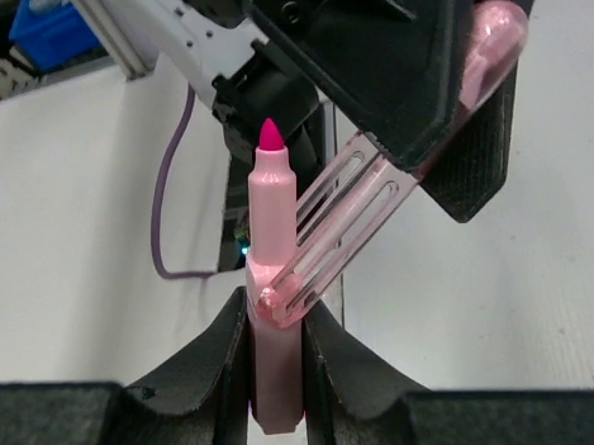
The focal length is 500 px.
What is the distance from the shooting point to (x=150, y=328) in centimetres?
48.5

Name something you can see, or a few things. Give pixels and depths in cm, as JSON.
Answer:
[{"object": "pink marker", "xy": [270, 212], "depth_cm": 11.1}]

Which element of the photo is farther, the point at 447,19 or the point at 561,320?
the point at 561,320

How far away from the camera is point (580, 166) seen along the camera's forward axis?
0.44m

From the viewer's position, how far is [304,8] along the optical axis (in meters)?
0.14

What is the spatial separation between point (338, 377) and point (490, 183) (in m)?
0.05

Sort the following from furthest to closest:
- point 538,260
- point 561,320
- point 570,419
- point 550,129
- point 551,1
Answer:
point 551,1, point 550,129, point 538,260, point 561,320, point 570,419

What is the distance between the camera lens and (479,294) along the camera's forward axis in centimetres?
40.3

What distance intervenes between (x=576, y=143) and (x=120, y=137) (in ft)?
1.78

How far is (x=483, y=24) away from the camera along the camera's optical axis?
10.2cm

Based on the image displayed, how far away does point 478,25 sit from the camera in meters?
0.10

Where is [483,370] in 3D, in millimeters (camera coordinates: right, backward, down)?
(137, -370, 110)

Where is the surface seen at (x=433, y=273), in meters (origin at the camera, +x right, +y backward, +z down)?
(0.116, -0.426, 0.043)

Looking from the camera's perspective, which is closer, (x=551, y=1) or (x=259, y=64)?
(x=259, y=64)

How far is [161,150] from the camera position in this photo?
24.85 inches

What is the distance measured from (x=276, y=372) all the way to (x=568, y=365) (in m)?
0.32

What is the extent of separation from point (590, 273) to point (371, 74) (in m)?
0.36

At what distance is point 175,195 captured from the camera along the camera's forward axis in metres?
0.58
